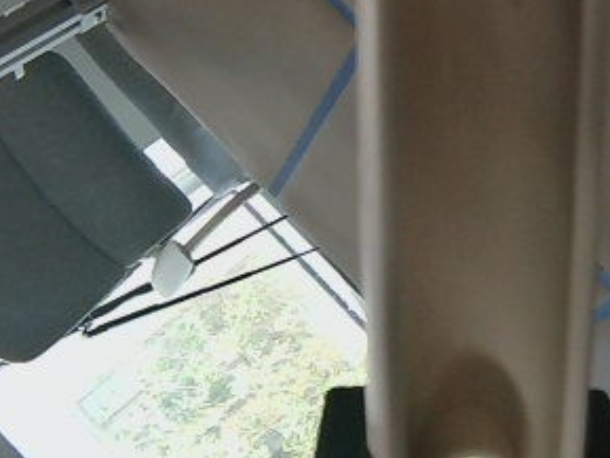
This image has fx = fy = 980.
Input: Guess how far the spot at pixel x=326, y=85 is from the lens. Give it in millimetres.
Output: The camera is 670 mm from the spot at pixel x=326, y=85.
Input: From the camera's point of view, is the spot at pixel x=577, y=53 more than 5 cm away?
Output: yep
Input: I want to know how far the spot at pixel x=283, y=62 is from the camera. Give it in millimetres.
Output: Approximately 688 mm.
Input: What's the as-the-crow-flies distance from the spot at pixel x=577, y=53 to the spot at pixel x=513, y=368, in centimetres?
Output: Estimated: 4 cm.
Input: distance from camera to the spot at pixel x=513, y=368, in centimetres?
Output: 13 cm, roughly.
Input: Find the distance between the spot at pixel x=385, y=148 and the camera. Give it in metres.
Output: Its depth is about 0.12 m.
